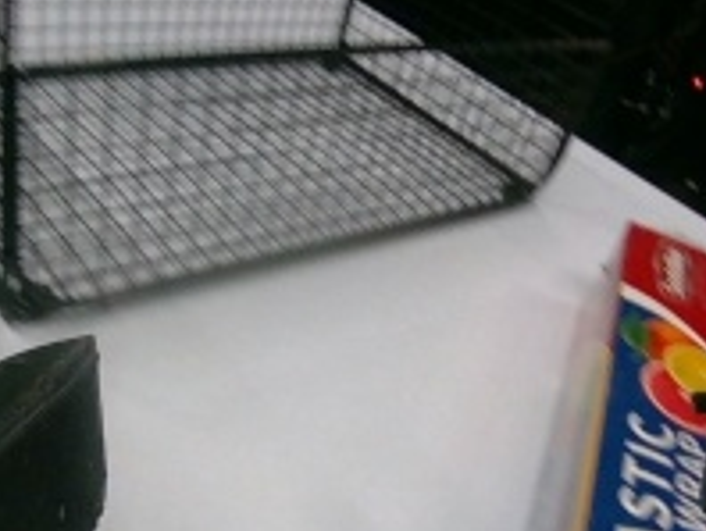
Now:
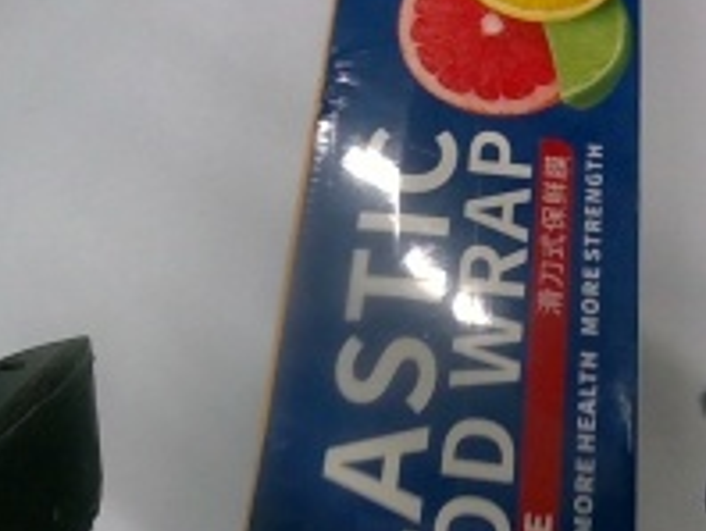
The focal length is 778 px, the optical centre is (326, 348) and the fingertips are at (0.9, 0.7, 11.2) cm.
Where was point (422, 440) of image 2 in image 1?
out of view
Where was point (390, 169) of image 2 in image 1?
[642, 431]
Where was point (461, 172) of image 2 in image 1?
[675, 444]
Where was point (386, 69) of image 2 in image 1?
[638, 396]
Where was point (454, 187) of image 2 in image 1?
[672, 449]
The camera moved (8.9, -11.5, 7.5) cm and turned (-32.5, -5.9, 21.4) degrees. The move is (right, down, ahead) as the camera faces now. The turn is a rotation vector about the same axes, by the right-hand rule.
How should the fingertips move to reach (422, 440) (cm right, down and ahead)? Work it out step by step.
In image 1: out of view, so can't triangulate
Depth by eye ~ 10.9 cm
Right of the camera = (x - centre x) * depth / focal length = (422 - 326) * 10.9 / 778 = 1.3 cm
Down from the camera = (y - centre y) * depth / focal length = (440 - 348) * 10.9 / 778 = 1.3 cm
From the fingertips = (right, down, depth) - fingertips = (1.3, 1.3, 10.9) - (0.9, 0.7, 11.2) = (0.4, 0.6, -0.3) cm
Between the fingers? yes
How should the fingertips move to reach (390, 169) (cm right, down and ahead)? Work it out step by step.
In image 1: (642, 431)
Lens distortion: small
With the camera's turn undone = (642, 431) rotated by (32.5, 5.9, -21.4) degrees = (718, -214)
Shift in y = -214 - 169 = -383 px
Pixels from centre = -214 - 348 = -562 px
Depth = (focal length * move down - pixels from centre * move ahead) / shift = (778 * (-11.5) - (-562) * 7.5) / (-383) = (-8947 - (-4215)) / (-383) = -4732 / (-383) = 12.4 cm
Right of the camera = (x - centre x) * depth / focal length = (390 - 326) * 12.4 / 778 = 1.0 cm
Down from the camera = (y - centre y) * depth / focal length = (169 - 348) * 12.4 / 778 = -2.9 cm
From the fingertips = (right, down, depth) - fingertips = (1.0, -2.9, 12.4) - (0.9, 0.7, 11.2) = (0.1, -3.6, 1.2) cm
Between the fingers? no
